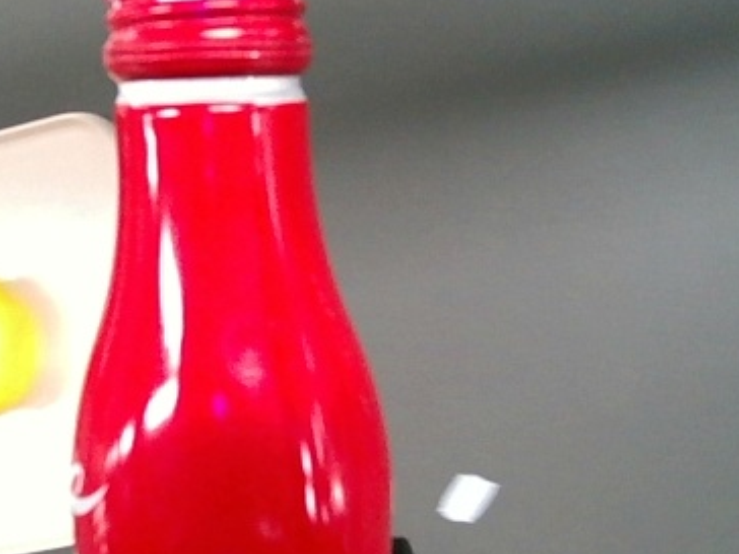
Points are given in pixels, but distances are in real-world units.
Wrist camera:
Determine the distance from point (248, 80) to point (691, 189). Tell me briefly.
43.3 cm
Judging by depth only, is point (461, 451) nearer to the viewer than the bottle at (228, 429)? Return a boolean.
false
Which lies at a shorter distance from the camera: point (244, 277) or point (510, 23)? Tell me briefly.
Point (244, 277).
